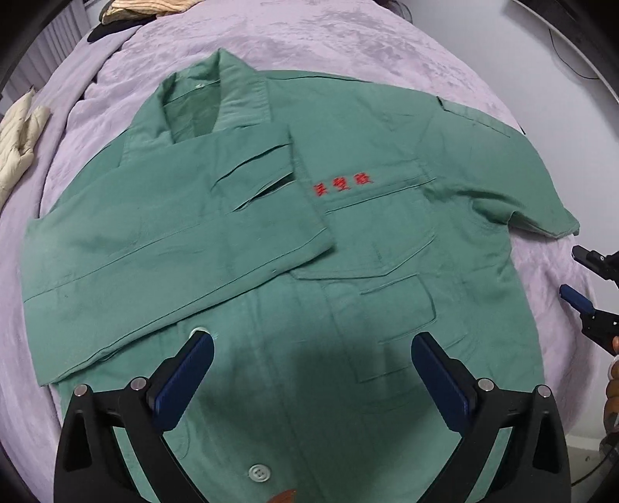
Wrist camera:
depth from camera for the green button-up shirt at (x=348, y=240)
I'd say 18.9cm.
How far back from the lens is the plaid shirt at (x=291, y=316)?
This image doesn't seem to have a plaid shirt in it.
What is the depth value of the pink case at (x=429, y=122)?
This photo doesn't show any pink case.
